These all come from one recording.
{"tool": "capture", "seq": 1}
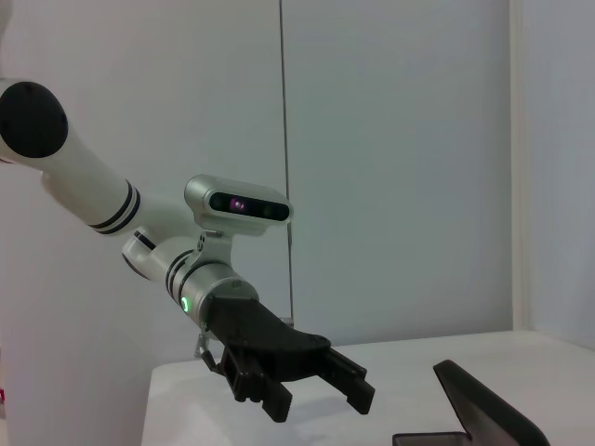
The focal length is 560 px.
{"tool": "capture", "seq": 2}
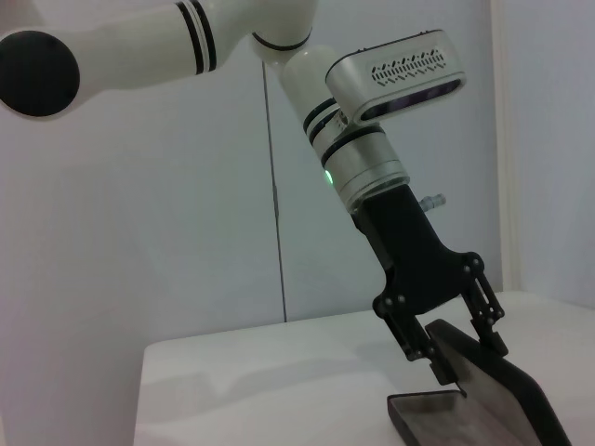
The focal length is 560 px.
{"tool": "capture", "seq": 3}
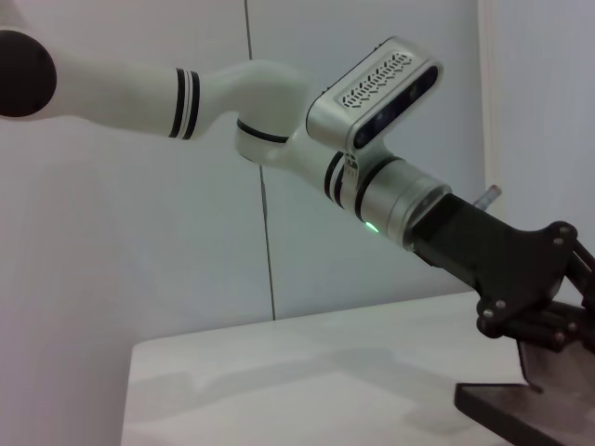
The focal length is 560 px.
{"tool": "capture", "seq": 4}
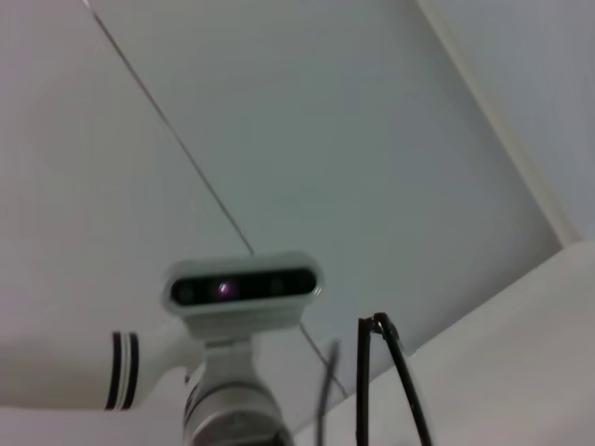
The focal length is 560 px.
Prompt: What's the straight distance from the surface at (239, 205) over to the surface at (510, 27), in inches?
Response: About 15.0 inches

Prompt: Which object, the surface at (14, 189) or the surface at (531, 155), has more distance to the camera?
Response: The surface at (531, 155)

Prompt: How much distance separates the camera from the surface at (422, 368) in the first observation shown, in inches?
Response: About 29.4 inches

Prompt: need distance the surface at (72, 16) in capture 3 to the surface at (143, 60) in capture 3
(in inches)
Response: About 3.7 inches

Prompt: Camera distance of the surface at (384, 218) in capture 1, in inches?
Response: About 33.3 inches

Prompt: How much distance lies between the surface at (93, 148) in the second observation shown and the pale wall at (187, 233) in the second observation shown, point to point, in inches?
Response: About 6.5 inches

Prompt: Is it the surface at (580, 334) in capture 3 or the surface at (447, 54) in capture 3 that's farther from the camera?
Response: The surface at (447, 54) in capture 3

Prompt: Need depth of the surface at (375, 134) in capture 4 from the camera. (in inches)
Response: About 28.5 inches

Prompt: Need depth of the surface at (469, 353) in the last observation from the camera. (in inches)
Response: About 26.8 inches

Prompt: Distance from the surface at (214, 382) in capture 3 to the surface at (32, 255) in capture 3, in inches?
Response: About 12.3 inches

